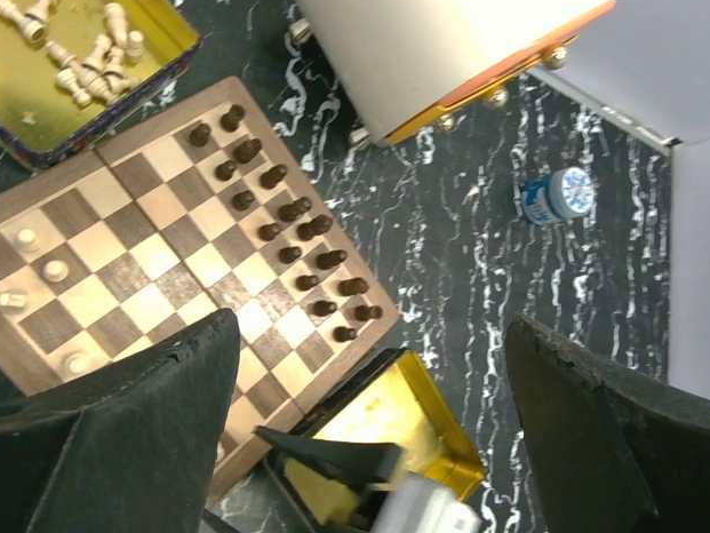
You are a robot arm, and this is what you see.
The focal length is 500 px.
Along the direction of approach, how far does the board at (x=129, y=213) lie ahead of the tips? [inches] Ignoring sideways offset, the board at (x=129, y=213) is ahead of the fingertips along the tool axis by 8.0in.
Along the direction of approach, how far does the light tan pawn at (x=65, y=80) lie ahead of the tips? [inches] Ignoring sideways offset, the light tan pawn at (x=65, y=80) is ahead of the fingertips along the tool axis by 11.0in.
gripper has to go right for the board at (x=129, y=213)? nope
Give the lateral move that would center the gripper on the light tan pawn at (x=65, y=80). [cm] Laterally, the light tan pawn at (x=65, y=80) lies away from the gripper tips by 24.8cm to the left.
